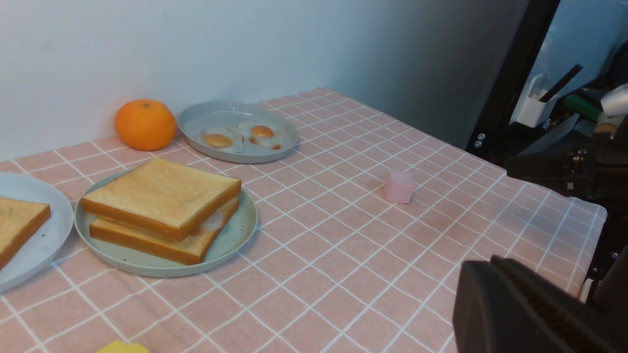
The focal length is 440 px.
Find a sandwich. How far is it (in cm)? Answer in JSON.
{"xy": [25, 214], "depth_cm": 42.5}
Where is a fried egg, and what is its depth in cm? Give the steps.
Location: (260, 134)
Endpoints: (238, 129), (281, 140)
Apparent size = √((281 − 238)² + (140 − 129)²) = 44 px
Actual size ≈ 7.5 cm
Distance = focal length × actual size ÷ apparent size = 440 × 7.5 ÷ 44 = 75.0 cm
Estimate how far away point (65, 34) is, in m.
0.522
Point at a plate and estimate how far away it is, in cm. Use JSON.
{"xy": [129, 260], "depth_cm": 43.2}
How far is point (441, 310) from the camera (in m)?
0.504
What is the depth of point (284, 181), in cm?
65.9
